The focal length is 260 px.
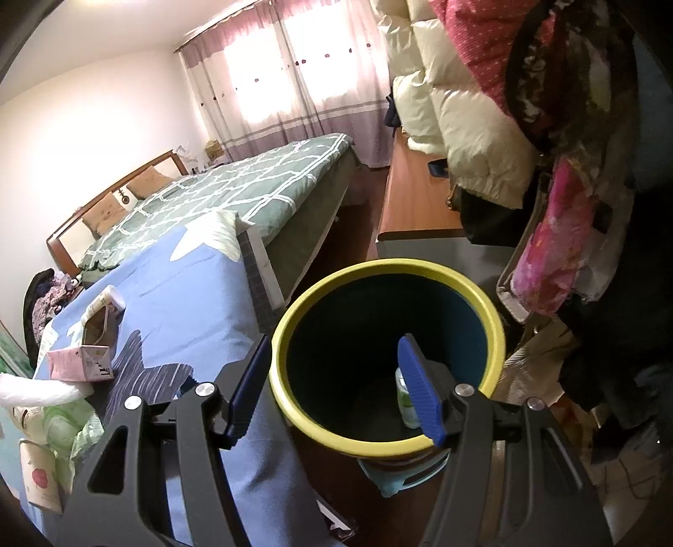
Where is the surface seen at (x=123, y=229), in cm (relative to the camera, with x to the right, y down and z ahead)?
(-178.2, -38.4, 163.5)

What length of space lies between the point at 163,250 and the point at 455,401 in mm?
499

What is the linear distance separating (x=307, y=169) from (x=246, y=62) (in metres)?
2.48

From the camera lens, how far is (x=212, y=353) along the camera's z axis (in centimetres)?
21.4

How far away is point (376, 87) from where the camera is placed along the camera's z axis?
7.298 ft

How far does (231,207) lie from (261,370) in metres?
1.17

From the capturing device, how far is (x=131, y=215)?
5.907 feet

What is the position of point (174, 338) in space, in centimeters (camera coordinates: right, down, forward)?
(-17.5, 6.9, 23.9)

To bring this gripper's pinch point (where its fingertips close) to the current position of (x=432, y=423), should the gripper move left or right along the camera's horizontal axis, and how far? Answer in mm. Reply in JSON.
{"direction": "right", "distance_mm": 30}

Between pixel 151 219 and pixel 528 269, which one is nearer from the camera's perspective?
pixel 528 269

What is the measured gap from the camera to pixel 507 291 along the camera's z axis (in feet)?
0.94

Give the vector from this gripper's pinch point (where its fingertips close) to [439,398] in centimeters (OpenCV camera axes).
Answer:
(3.3, 0.3, -5.7)

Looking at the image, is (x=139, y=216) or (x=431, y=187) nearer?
(x=431, y=187)

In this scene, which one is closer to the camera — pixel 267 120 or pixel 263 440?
pixel 263 440

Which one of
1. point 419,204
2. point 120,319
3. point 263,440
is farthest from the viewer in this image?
point 419,204

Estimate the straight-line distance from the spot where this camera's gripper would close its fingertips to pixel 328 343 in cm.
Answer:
21.7

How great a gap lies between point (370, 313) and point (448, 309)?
0.11m

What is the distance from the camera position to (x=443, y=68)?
0.609 ft

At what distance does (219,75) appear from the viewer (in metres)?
2.39

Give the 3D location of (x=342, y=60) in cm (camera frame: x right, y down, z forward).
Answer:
(9.6, -235.4, 211.0)

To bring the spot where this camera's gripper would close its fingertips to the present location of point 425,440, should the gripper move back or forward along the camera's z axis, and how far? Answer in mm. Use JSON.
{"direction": "forward", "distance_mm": 24}

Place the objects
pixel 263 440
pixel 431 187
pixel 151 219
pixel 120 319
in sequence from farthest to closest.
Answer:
pixel 151 219 → pixel 431 187 → pixel 120 319 → pixel 263 440

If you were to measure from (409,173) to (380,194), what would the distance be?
4.971ft

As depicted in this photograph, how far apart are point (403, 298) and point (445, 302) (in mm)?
58

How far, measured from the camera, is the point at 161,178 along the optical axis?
7.455 feet

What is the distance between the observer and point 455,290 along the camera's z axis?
27.9 centimetres

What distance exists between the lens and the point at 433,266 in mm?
299
